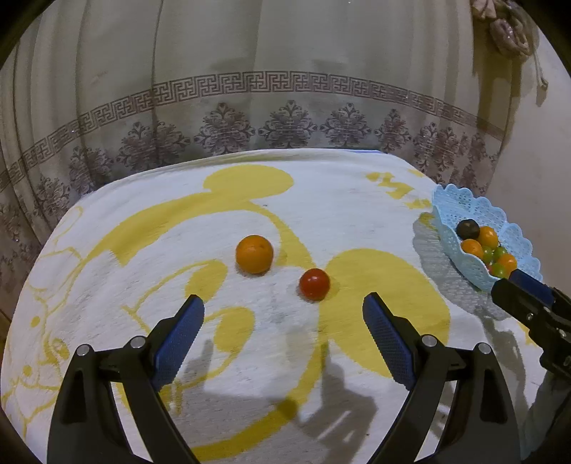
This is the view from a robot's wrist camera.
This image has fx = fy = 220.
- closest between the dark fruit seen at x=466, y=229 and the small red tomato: The small red tomato
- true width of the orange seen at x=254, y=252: 3.7cm
